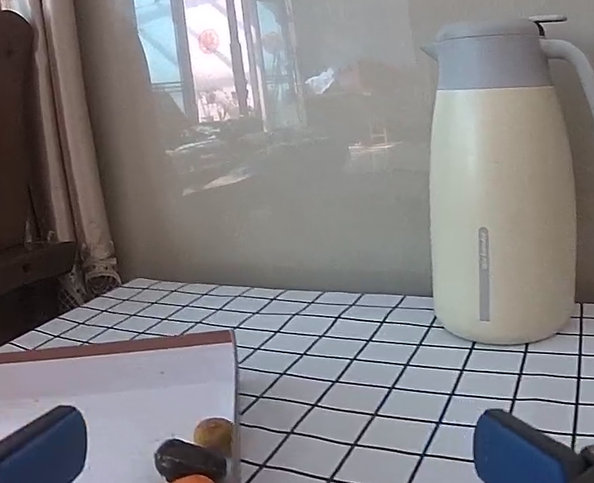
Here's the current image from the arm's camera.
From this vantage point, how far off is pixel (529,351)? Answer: It's 18.6 in away.
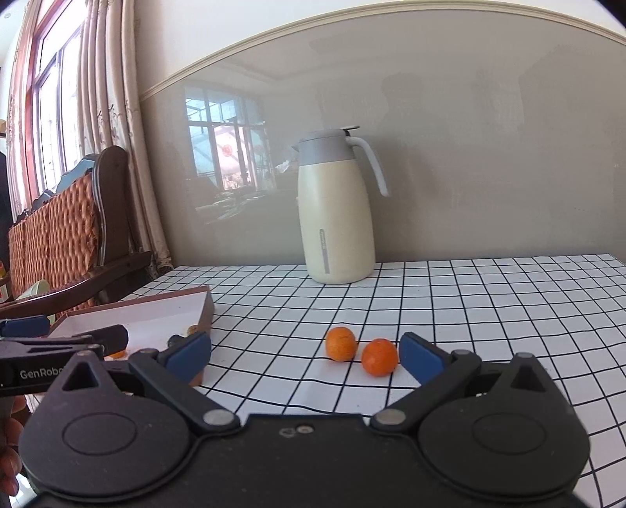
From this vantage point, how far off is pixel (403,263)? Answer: It's 22.1 in away.
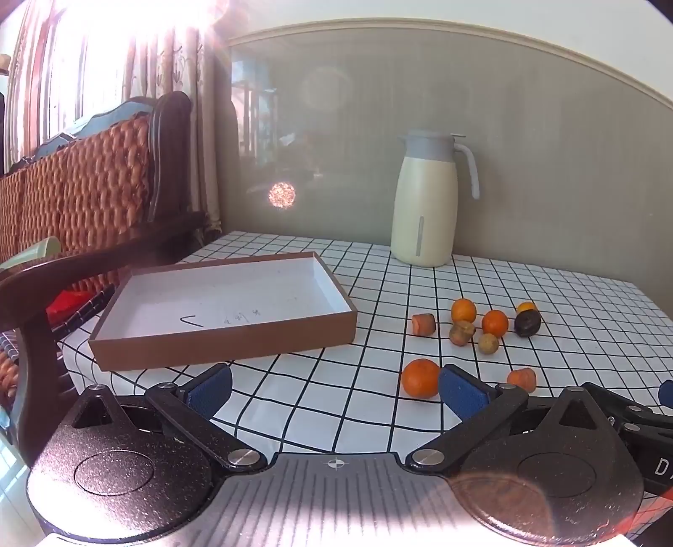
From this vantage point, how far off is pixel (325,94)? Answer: It's 25.3 in away.
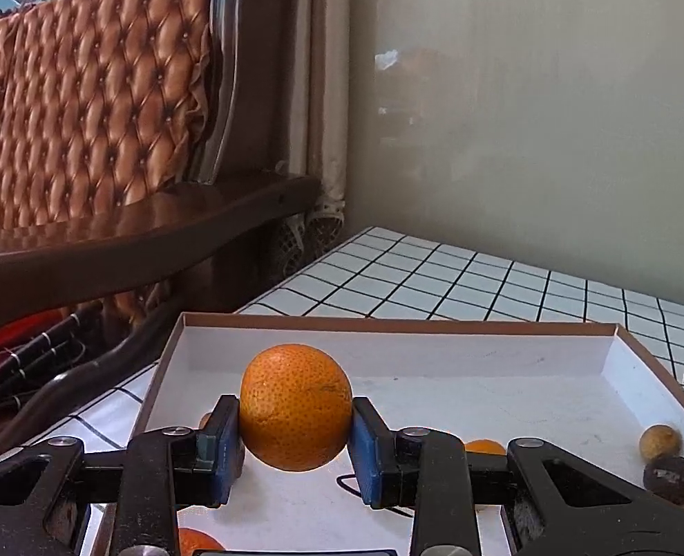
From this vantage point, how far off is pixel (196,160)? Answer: It's 22.0 in away.
